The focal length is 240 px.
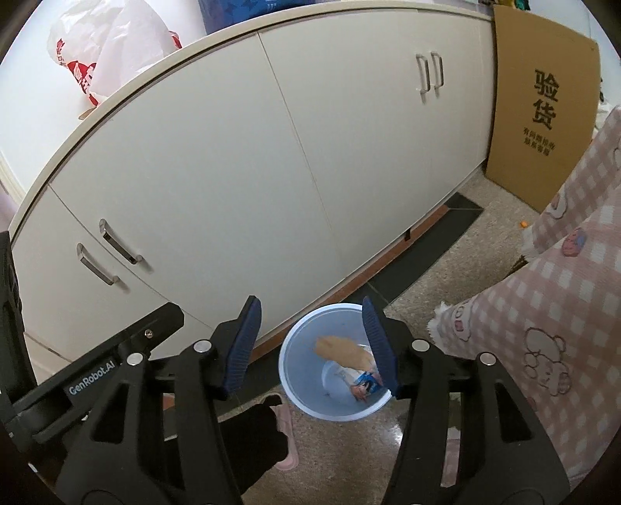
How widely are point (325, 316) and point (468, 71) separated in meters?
0.84

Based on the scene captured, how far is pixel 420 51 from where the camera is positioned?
15.08 inches

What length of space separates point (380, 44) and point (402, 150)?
277 millimetres

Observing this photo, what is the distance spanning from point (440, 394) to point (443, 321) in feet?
1.03

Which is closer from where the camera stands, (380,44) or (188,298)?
(380,44)

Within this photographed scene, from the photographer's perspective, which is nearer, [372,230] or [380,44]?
[380,44]

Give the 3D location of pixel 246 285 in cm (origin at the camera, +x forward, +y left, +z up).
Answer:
(52.5, 14.9, -10.5)

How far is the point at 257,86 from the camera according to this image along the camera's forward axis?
29.6cm

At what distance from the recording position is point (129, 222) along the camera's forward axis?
0.976 ft

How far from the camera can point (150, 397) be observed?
0.168 ft

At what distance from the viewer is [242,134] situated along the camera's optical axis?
1.083 feet

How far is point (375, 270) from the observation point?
0.81 m

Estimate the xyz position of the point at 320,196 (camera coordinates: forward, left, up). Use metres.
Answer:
(0.493, -0.018, 0.088)

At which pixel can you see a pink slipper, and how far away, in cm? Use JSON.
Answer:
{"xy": [285, 431], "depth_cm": 49.5}

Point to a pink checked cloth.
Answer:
(550, 310)

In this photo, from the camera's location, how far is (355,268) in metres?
0.74

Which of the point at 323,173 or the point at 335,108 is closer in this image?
the point at 335,108

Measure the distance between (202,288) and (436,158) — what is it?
74.2 cm

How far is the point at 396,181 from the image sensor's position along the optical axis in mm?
603
